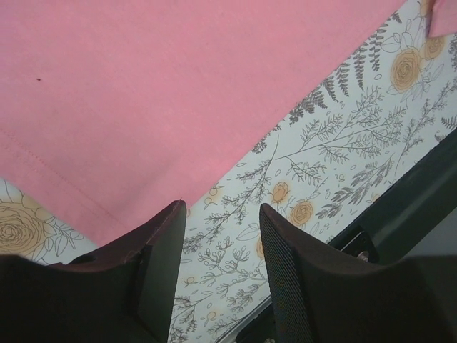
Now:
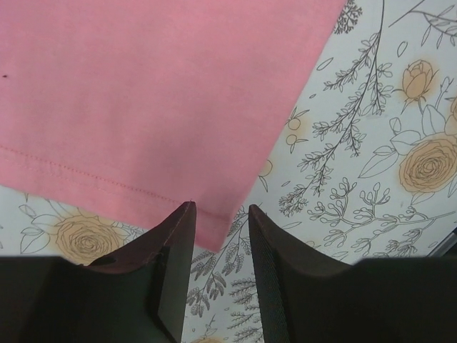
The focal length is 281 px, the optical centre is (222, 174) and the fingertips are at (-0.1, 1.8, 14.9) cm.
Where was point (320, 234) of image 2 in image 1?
[200, 273]
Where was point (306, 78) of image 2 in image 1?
[230, 168]
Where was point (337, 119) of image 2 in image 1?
[236, 198]
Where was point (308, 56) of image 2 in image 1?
[235, 157]
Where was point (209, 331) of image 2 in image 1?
out of view
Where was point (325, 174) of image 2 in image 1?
[218, 230]
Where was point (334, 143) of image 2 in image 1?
[230, 212]
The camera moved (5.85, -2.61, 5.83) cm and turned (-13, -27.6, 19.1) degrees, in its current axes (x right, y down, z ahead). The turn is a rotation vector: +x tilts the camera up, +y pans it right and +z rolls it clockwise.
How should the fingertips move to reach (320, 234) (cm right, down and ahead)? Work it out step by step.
Match in image 1: (200, 273)
Lens distortion: small
With the camera's turn undone = (200, 273) rotated by (13, 27.6, -19.1) degrees = (363, 190)
Disparity in y = 190 - 234 = -44 px
Pixels from centre = 190 - 174 = 16 px
Depth = (focal length * move down - pixels from centre * move ahead) / disparity = (281 * (-2.61) - 16 * 5.83) / (-44) = (-733.41 - 93.28) / (-44) = -826.69 / (-44) = 18.8 cm
Right of the camera = (x - centre x) * depth / focal length = (320 - 222) * 18.8 / 281 = 6.6 cm
Down from the camera = (y - centre y) * depth / focal length = (234 - 174) * 18.8 / 281 = 4.0 cm
Offset = (right, down, depth) - fingertips = (6.6, 4.0, 18.8) - (-0.1, 1.8, 14.9) = (6.7, 2.2, 3.9) cm
If I closed now, would that point be between the fingertips? no
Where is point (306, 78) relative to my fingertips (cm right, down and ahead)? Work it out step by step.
Match in image 1: (230, 168)
Lens distortion: small
With the camera's turn undone = (230, 168) rotated by (13, 27.6, -19.1) degrees = (365, 69)
Disparity in x = 365 - 306 = 59 px
Pixels from centre = 365 - 222 = 143 px
Depth = (focal length * move right - pixels from centre * move ahead) / disparity = (281 * 5.85 - 143 * 5.83) / 59 = (1643.85 - 833.69) / 59 = 810.16 / 59 = 13.7 cm
Right of the camera = (x - centre x) * depth / focal length = (306 - 222) * 13.7 / 281 = 4.1 cm
Down from the camera = (y - centre y) * depth / focal length = (78 - 174) * 13.7 / 281 = -4.7 cm
Offset = (right, down, depth) - fingertips = (4.1, -4.7, 13.7) - (-0.1, 1.8, 14.9) = (4.2, -6.5, -1.2) cm
If I closed now, would that point be between the fingertips? no
